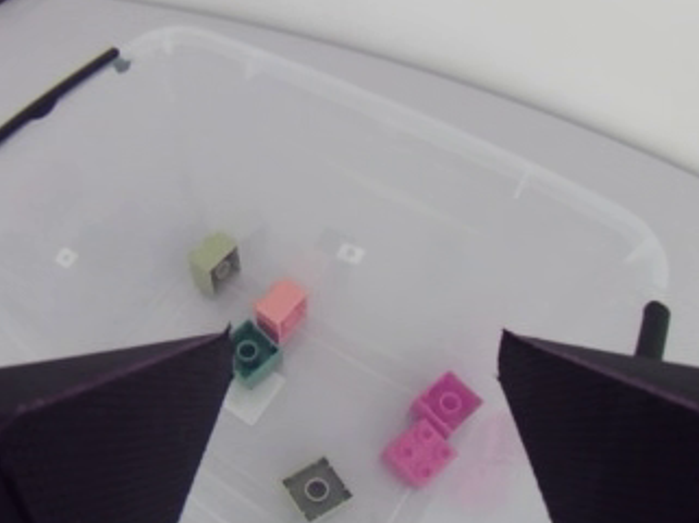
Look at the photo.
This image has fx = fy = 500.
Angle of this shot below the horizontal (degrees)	56
